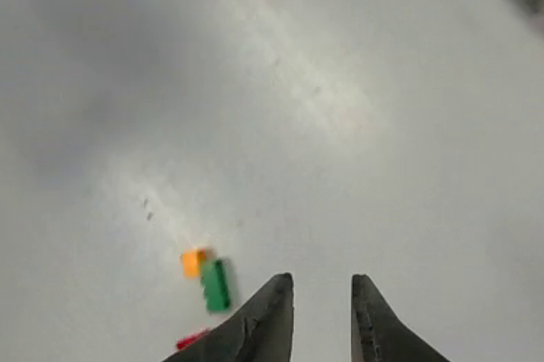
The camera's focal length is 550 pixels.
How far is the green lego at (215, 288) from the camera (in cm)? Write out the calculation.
Physical size ≈ 3.3 cm
Edge pixels: (209, 260), (220, 312)
Apparent size = √((220 - 209)² + (312 - 260)²) = 53 px
Distance = focal length × physical size / apparent size = 550 × 3.3 / 53 = 34.2 cm
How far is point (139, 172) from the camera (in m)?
0.35
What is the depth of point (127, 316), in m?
0.35
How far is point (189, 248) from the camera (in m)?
0.35
